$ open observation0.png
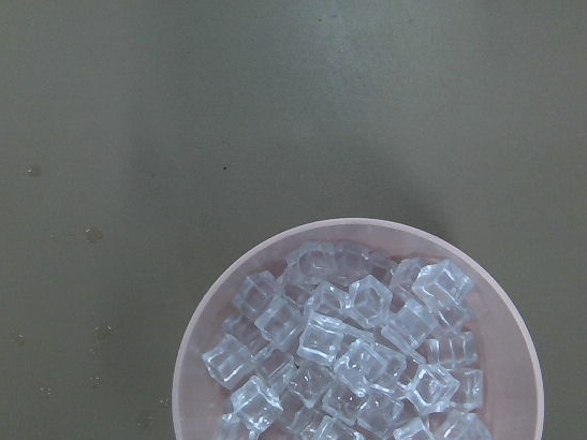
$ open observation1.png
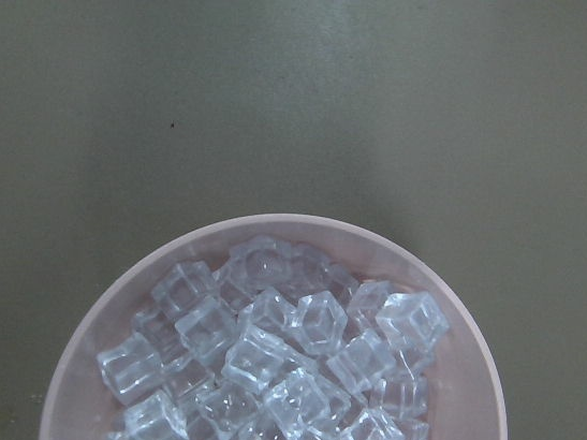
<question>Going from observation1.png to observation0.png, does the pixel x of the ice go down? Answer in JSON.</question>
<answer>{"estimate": "no"}</answer>
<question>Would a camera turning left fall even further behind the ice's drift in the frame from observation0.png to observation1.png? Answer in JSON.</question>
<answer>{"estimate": "no"}</answer>
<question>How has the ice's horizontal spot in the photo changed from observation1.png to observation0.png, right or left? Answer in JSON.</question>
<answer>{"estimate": "right"}</answer>
